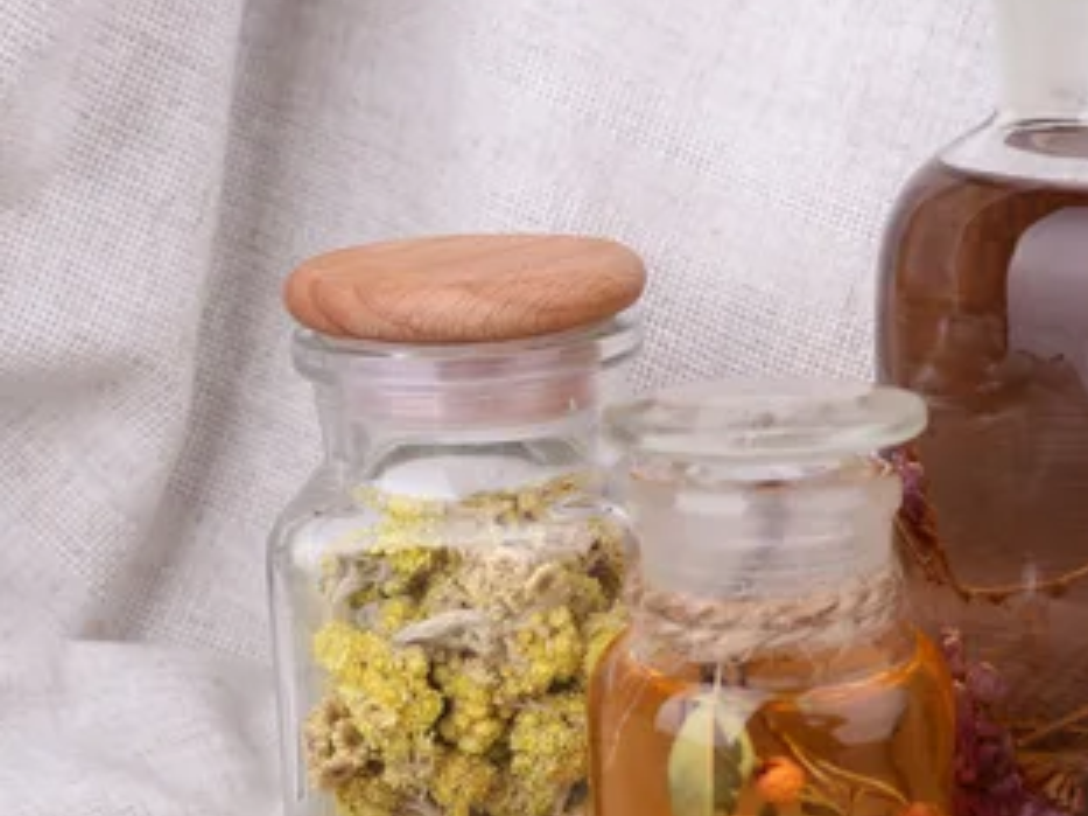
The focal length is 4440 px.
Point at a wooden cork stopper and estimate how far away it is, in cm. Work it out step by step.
Location: (467, 288)
Edges: (285, 295), (645, 278)
Apparent size = √((645 − 285)² + (295 − 278)²) = 360 px
True size ≈ 6.4 cm
Depth = focal length × true size ÷ apparent size = 4440 × 6.4 ÷ 360 = 78.9 cm
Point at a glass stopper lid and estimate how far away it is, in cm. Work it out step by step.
Location: (764, 422)
Edges: (606, 429), (925, 418)
Apparent size = √((925 − 606)² + (429 − 418)²) = 319 px
True size ≈ 5.2 cm
Depth = focal length × true size ÷ apparent size = 4440 × 5.2 ÷ 319 = 72.4 cm
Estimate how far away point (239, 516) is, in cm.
97.6
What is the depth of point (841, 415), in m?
0.727
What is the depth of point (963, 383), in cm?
76.6
